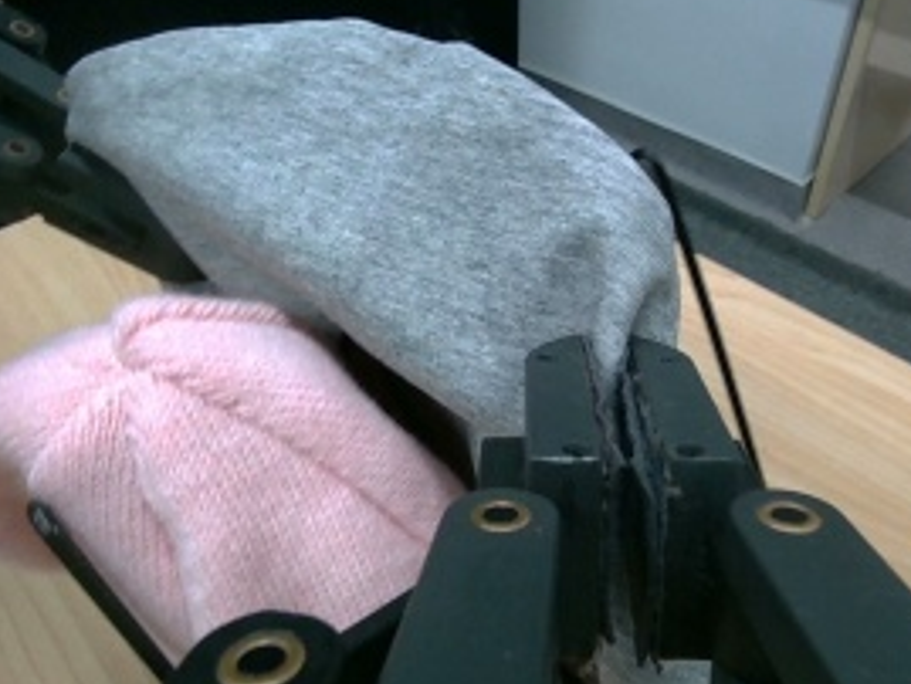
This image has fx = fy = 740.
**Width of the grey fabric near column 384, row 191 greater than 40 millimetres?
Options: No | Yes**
Yes

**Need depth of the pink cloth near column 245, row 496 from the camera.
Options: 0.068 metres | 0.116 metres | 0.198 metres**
0.116 metres

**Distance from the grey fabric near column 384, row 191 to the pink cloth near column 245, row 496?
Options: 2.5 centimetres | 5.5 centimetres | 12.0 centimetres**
5.5 centimetres

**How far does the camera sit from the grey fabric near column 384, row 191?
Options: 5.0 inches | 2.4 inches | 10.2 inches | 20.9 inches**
5.0 inches

